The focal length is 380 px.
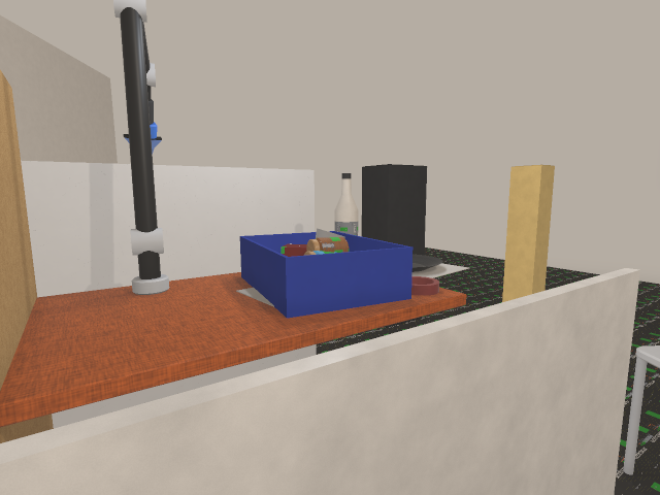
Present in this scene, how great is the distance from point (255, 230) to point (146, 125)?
0.524m

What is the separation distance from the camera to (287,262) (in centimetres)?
72.1

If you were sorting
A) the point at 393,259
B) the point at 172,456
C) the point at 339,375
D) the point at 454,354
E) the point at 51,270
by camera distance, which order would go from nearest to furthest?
the point at 172,456 < the point at 339,375 < the point at 454,354 < the point at 393,259 < the point at 51,270

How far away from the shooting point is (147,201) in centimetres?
90.8

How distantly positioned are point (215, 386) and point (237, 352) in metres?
0.352

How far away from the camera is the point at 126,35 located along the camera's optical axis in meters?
0.895

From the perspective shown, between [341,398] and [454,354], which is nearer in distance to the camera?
[341,398]

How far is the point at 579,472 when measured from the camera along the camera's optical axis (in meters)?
0.583

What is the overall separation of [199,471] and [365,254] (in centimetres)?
59.1

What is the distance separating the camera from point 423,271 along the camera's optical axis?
1.146 meters

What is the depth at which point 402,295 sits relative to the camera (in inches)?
33.52

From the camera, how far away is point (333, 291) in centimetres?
77.3

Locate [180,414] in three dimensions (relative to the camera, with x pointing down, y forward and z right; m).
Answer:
(0.101, 0.229, -0.091)

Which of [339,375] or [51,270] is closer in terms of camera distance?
[339,375]

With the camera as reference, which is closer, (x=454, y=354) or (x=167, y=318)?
(x=454, y=354)

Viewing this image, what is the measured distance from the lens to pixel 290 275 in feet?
2.386

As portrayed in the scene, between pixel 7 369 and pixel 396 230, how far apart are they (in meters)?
2.389

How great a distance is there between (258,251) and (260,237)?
20.1cm

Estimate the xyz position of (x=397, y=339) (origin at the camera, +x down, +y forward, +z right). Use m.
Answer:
(0.082, 0.335, 0.060)

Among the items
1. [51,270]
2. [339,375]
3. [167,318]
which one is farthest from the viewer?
[51,270]

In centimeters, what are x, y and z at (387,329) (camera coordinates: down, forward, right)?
(59.5, 273.7, 41.5)

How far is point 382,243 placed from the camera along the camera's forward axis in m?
0.944

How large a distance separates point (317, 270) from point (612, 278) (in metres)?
0.485
